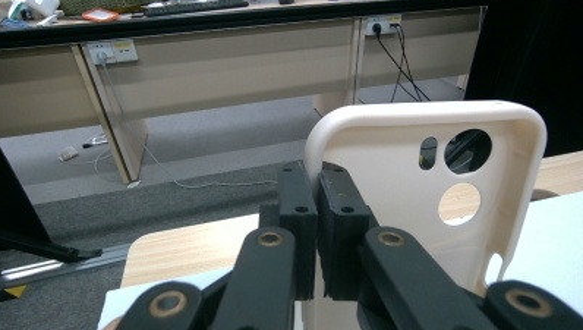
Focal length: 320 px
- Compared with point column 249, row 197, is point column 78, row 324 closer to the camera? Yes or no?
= Yes.
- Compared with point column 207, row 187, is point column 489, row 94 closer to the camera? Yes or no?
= Yes.
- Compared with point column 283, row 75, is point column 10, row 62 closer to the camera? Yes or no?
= Yes.
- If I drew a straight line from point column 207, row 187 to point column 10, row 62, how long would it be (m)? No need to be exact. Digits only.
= 0.9
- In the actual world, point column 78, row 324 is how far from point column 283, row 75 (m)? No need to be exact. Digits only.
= 1.3
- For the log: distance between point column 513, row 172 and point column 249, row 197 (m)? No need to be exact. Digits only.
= 1.4
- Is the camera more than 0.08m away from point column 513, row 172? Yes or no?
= Yes.
